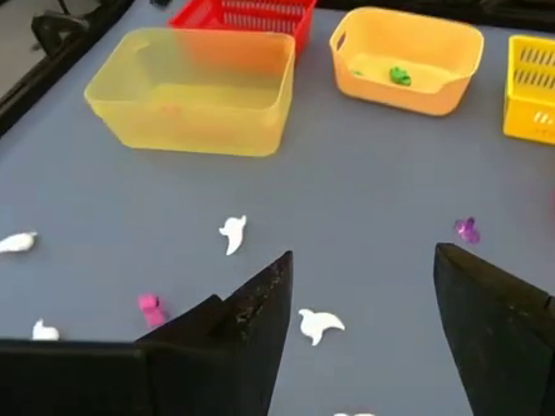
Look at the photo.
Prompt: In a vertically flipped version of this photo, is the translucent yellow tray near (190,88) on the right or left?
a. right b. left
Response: b. left

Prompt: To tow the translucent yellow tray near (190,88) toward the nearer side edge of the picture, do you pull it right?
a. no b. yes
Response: a. no

